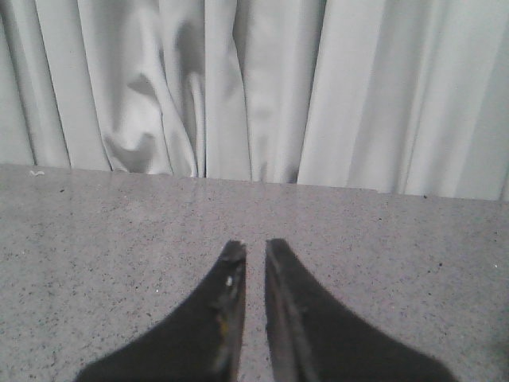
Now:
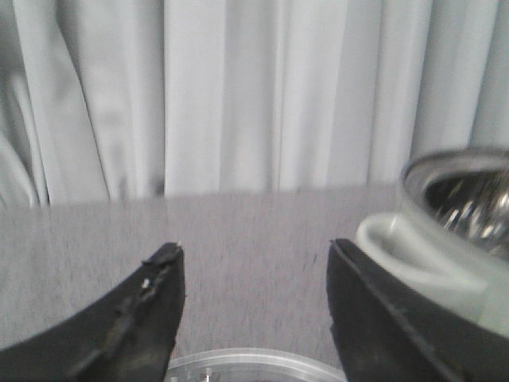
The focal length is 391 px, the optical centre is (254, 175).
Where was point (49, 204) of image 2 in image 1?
[205, 178]
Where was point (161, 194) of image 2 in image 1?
[294, 182]
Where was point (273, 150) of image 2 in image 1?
[404, 154]
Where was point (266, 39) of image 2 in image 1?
[414, 50]
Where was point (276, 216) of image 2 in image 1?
[401, 219]
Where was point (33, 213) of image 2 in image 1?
[195, 185]
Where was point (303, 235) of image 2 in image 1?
[428, 241]
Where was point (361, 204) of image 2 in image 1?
[492, 220]
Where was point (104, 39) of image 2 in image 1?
[268, 46]
